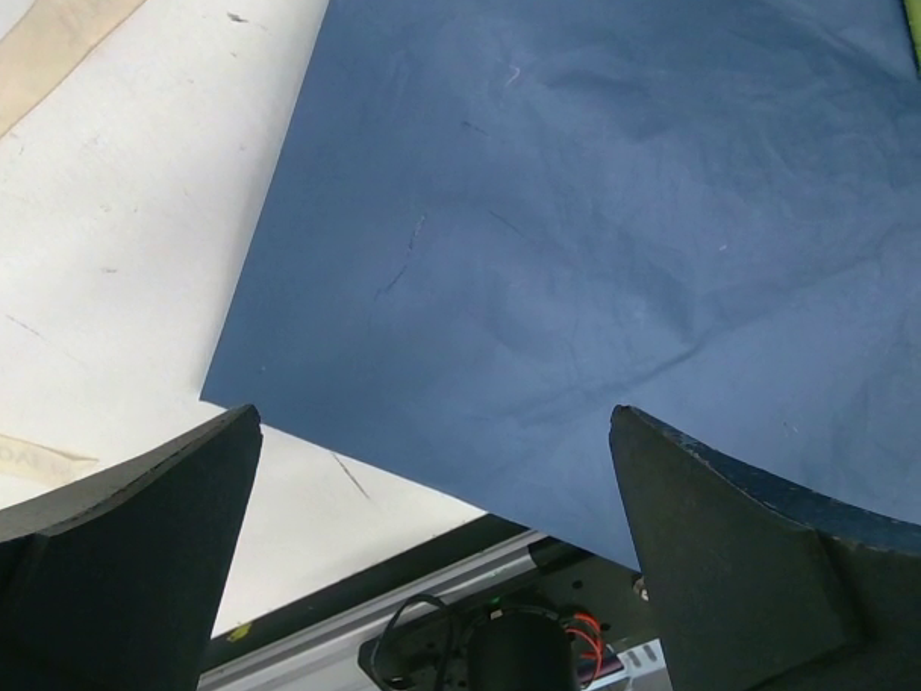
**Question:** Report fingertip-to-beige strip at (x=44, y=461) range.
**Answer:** around 27.3cm

